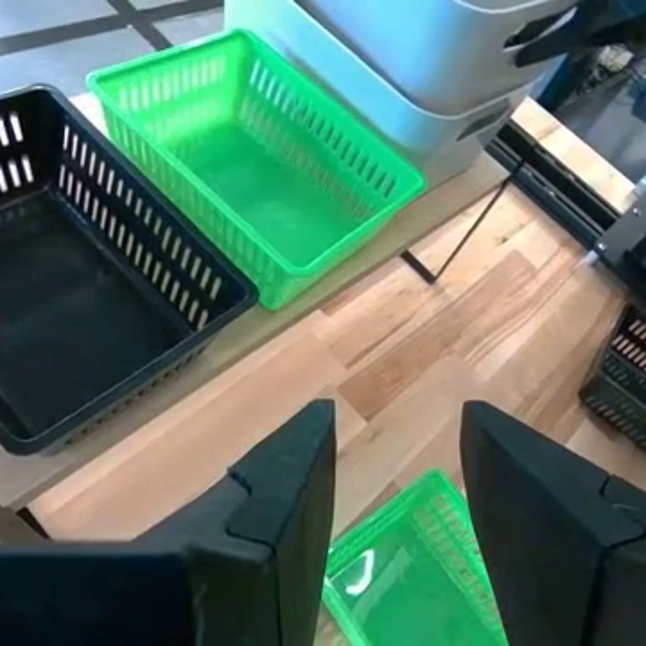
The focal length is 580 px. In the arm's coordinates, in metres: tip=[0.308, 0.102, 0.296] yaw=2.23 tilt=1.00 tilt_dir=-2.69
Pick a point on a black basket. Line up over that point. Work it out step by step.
Black basket: at (42, 270)
Spot straight below the gripper: (212, 644)
Gap right in the picture ≈ -0.123 m
Gap up in the picture ≈ 0.143 m
Picture right, in the arm's axes = (cos(yaw), sin(yaw)) = (cos(2.23), sin(2.23)) = (-0.612, 0.790)
Picture up, in the arm's axes = (-sin(yaw), cos(yaw)) = (-0.790, -0.612)
Move = gap right × picture right + gap up × picture up = -0.123 × (-0.612, 0.790) + 0.143 × (-0.790, -0.612) = (-0.038, -0.185) m
Target = tip + move = (0.308, 0.102) + (-0.038, -0.185) = (0.270, -0.083) m
Distance to move = √((-0.038)² + (-0.185)²) = 0.189 m
Lined up before the move (within 0.02 m)? 0.189 ≥ 0.02, so no
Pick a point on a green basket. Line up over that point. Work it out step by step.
Green basket: at (257, 153)
Spot straight below the gripper: (212, 644)
Gap right in the picture ≈ -0.028 m (measured in the arm's xy plane; from this camera angle, the point appears right of the landing spot)
Gap up in the picture ≈ 0.264 m
Picture right, in the arm's axes = (cos(yaw), sin(yaw)) = (cos(2.23), sin(2.23)) = (-0.612, 0.790)
Picture up, in the arm's axes = (-sin(yaw), cos(yaw)) = (-0.790, -0.612)
Move = gap right × picture right + gap up × picture up = -0.028 × (-0.612, 0.790) + 0.264 × (-0.790, -0.612) = (-0.191, -0.184) m
Target = tip + move = (0.308, 0.102) + (-0.191, -0.184) = (0.117, -0.082) m
Distance to move = √((-0.191)² + (-0.184)²) = 0.265 m
Lined up before the move (within 0.02 m)? 0.265 ≥ 0.02, so no
